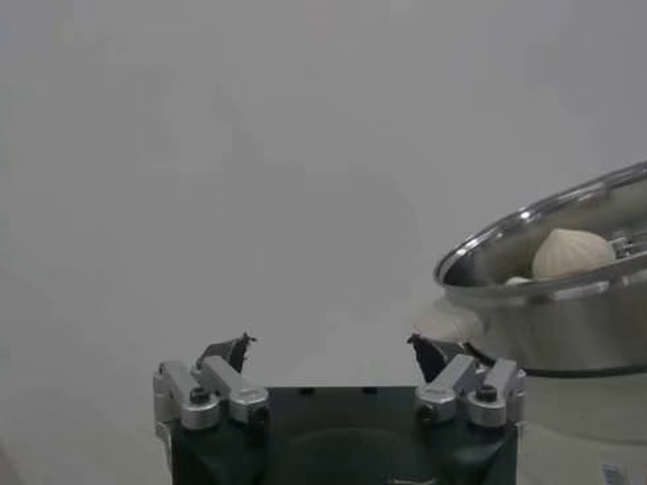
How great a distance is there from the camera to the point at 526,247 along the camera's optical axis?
0.487m

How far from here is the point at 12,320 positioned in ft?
2.119

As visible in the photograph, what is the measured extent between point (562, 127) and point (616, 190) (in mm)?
236

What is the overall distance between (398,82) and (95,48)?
44.3 cm

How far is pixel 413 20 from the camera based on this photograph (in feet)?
2.068

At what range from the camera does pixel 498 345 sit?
0.317 metres

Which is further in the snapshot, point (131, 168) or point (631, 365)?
point (131, 168)

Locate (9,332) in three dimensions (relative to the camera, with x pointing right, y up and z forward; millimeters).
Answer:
(-486, -140, 647)

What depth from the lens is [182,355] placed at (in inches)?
26.01

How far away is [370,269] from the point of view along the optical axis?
2.171 feet

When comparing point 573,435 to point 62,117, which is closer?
point 573,435

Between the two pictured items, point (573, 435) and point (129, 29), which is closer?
point (573, 435)

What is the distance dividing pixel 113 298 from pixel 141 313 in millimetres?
47

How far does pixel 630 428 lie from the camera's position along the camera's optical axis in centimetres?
27.6

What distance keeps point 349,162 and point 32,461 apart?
69.0 centimetres

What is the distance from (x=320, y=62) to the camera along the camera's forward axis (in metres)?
0.627

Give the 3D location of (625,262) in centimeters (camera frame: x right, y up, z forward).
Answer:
(17.1, -1.2, 25.0)
